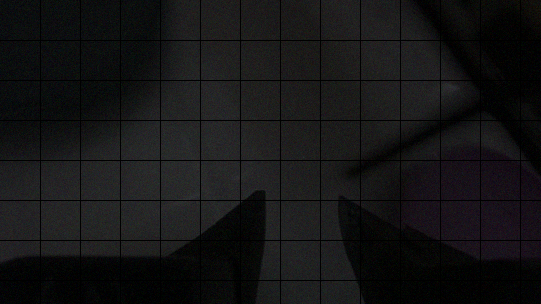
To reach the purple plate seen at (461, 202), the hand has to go right.
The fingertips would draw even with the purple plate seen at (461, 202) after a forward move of 11 cm.
